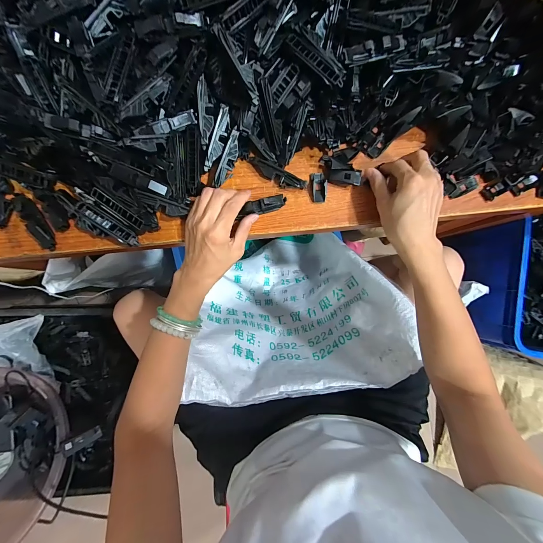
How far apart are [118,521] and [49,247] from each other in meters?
0.308

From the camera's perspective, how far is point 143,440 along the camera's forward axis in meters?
0.281

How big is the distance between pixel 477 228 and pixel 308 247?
1.671ft

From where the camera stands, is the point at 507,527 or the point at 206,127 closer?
the point at 507,527

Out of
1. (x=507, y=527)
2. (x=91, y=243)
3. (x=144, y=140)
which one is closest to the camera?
(x=507, y=527)

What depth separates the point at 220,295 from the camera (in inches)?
23.46

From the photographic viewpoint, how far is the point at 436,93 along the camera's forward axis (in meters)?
0.326

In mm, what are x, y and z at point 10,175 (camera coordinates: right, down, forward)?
(-314, -116, 312)

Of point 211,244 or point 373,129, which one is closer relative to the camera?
point 211,244

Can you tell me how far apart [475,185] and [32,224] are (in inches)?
22.79

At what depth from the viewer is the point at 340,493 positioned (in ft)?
0.733

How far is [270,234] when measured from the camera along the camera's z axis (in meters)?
0.349

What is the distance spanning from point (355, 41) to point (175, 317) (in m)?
0.397

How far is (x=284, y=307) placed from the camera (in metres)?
0.643

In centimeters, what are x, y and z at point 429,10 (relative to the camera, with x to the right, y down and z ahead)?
(18.8, -31.1, 30.9)

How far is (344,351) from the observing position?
0.471 m

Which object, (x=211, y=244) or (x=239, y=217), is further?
(x=239, y=217)

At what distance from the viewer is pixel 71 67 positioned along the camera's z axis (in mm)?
289

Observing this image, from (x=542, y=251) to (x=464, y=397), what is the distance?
2.570ft

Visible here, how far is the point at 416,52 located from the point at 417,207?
17.6cm

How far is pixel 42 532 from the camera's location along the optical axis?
36.03 inches

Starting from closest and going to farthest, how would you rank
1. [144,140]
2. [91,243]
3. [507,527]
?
[507,527] < [144,140] < [91,243]

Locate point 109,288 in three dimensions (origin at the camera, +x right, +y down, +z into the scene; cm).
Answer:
(-48.4, 5.2, 77.3)
